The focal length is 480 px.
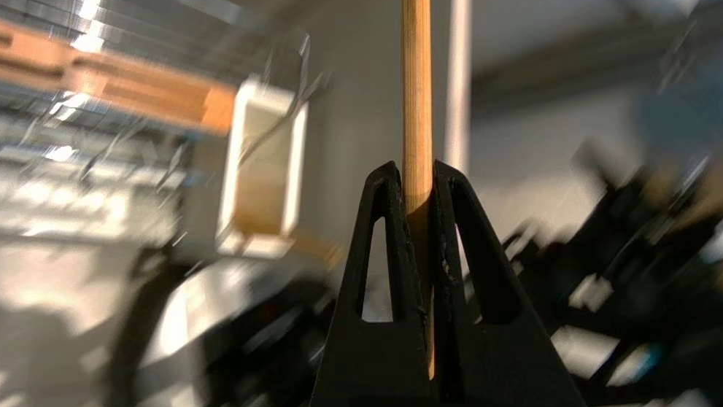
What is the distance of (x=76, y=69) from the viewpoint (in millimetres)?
416

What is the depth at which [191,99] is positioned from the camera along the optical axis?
460 millimetres

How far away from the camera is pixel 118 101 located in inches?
17.20

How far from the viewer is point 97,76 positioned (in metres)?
0.42

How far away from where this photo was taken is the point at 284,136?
1.682 ft

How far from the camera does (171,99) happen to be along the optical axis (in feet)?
1.49

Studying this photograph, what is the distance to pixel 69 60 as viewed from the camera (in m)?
0.41
